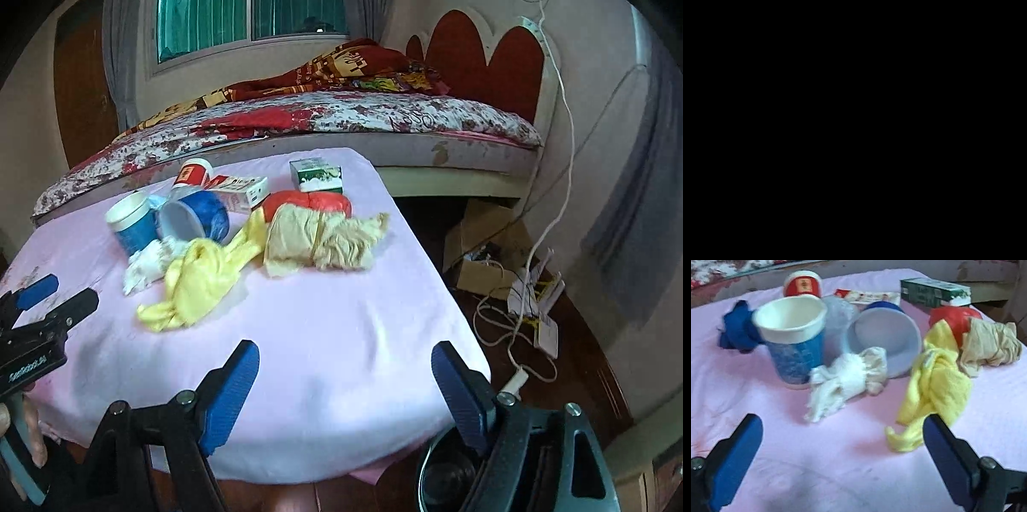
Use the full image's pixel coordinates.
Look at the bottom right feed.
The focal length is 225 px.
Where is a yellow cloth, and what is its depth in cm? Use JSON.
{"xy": [935, 396], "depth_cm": 18.3}
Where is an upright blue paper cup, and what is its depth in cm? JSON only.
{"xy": [792, 340], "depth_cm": 20.0}
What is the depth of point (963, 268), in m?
0.69
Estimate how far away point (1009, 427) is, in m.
0.18
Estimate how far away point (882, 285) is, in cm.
46.7
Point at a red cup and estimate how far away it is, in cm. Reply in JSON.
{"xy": [802, 285], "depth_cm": 34.5}
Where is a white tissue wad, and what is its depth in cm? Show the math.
Location: (844, 388)
Edge pixels: (809, 397), (887, 360)
Size in pixels = √((887 − 809)² + (397 − 360)²) = 86 px
Real size ≈ 8.3 cm
Depth = focal length × real size ÷ size in pixels = 225 × 8.3 ÷ 86 = 21.7 cm
